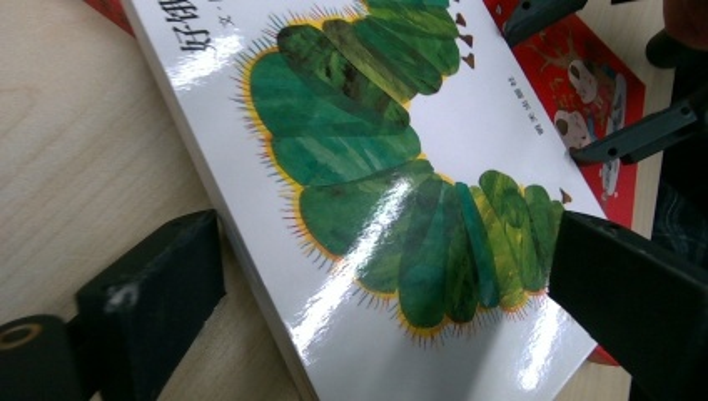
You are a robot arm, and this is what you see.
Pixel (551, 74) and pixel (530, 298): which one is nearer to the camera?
pixel (530, 298)
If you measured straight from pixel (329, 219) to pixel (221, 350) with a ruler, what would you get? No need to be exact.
5 cm
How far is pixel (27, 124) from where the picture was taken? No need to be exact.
9 cm
